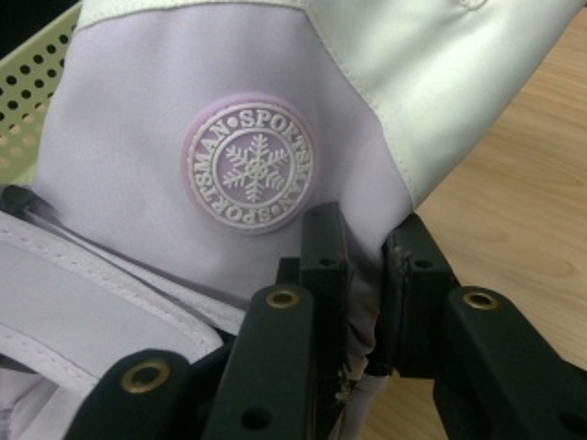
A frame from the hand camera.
The depth of the round rubbery snowflake badge at (248,164) is 91 millimetres.
The z-distance from the camera to point (354,197) is 99 millimetres.
Point (406,54) and the round rubbery snowflake badge at (248,164) sit about 43 millimetres from each other.
The direct distance between point (354,197) and point (386,107) works out to 23 millimetres.
Depth-wise, of point (512,290) and point (178,336), the nearer is point (178,336).
Of the two, point (250,343) and point (468,74), the farther is point (468,74).
As the crow flies, point (512,290) to point (178,336) is 210 millimetres.
